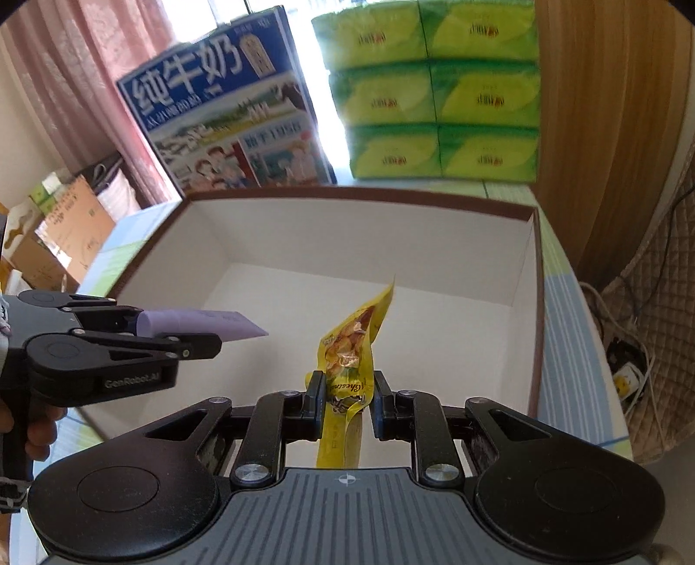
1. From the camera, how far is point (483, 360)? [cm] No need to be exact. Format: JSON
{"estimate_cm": 26}
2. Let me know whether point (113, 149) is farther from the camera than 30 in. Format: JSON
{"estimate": true}
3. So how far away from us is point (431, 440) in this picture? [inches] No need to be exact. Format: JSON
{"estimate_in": 3}
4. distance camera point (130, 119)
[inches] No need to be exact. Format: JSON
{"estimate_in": 43}
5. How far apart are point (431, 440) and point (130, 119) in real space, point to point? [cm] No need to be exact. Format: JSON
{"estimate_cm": 169}
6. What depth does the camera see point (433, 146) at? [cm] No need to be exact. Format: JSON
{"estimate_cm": 38}
